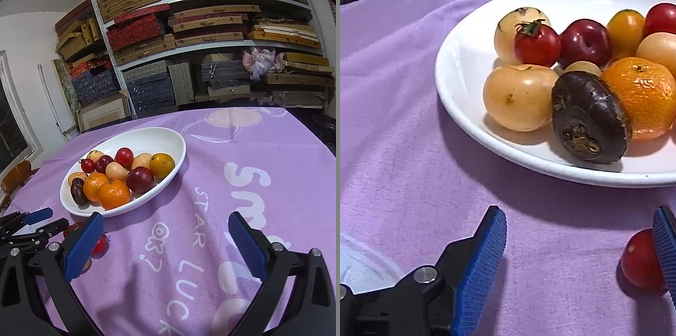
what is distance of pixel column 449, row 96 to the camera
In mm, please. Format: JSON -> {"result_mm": 176}
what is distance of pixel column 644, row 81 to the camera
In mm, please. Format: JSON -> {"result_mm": 145}
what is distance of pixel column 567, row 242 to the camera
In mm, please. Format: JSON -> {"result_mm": 150}
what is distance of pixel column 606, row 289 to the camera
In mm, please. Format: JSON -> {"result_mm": 132}
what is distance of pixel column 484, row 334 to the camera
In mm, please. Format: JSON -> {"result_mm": 129}
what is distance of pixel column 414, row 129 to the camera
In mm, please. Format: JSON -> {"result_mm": 217}
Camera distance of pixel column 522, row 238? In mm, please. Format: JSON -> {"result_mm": 157}
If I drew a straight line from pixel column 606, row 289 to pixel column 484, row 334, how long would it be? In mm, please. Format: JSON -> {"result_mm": 57}
